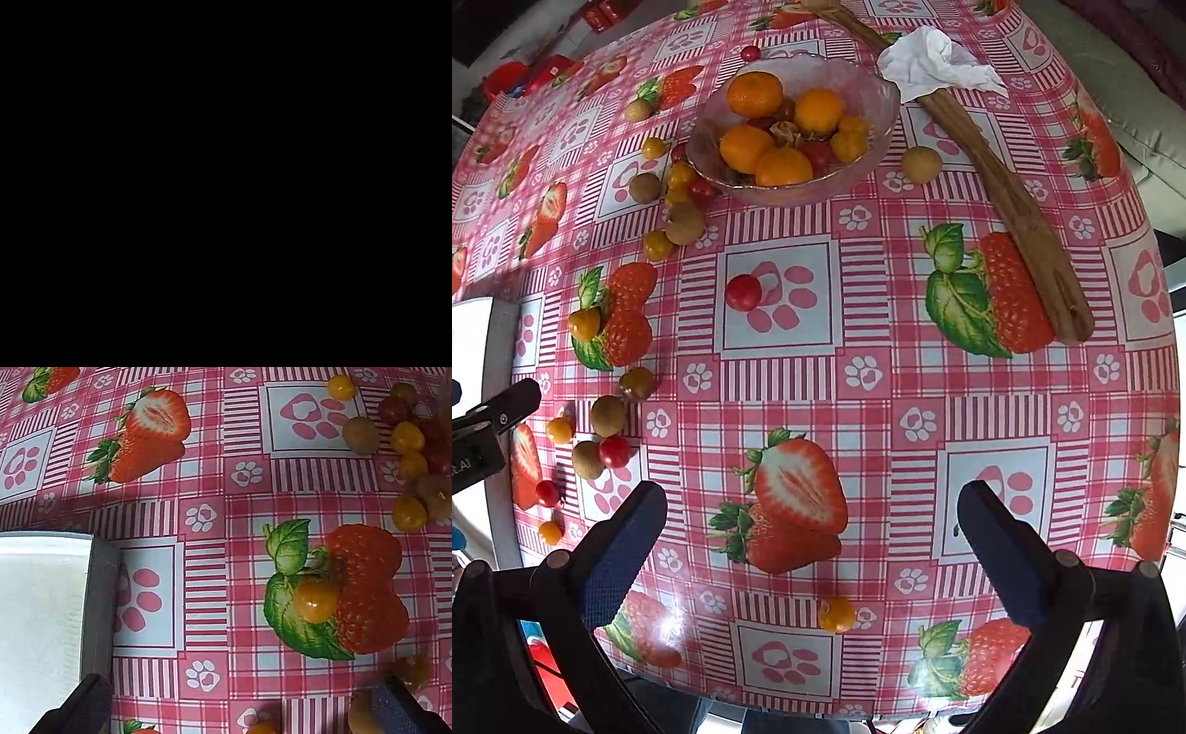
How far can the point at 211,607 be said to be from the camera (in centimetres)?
17.7

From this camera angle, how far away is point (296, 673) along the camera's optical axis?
15.9 centimetres

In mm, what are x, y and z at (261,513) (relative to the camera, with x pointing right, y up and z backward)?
(21, 22, -186)

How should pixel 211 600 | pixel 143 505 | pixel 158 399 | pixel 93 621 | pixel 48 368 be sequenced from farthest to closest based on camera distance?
1. pixel 48 368
2. pixel 158 399
3. pixel 143 505
4. pixel 211 600
5. pixel 93 621

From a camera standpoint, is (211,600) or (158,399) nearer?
(211,600)

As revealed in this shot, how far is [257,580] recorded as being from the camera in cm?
17.7

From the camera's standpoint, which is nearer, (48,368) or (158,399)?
(158,399)

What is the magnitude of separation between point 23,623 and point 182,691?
130mm

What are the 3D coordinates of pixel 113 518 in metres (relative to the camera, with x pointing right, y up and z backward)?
(-0.075, 0.022, -0.201)

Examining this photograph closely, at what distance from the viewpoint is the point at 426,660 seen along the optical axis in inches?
5.33

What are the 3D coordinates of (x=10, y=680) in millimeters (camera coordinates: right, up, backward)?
(-165, -91, -182)

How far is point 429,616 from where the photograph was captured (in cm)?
15.4

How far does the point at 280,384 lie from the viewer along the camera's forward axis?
212 millimetres

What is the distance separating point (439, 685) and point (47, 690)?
9.97 inches

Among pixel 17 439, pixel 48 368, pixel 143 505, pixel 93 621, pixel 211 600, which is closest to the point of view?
pixel 93 621

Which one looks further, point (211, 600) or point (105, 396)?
point (105, 396)

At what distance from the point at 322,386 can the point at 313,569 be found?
0.459 feet

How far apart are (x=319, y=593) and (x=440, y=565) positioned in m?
0.086

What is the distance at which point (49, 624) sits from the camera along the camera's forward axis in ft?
0.616

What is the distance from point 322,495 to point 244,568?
65 mm

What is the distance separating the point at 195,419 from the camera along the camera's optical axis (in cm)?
21.4

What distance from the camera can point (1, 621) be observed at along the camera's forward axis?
196 mm

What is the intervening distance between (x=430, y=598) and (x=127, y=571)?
186 mm
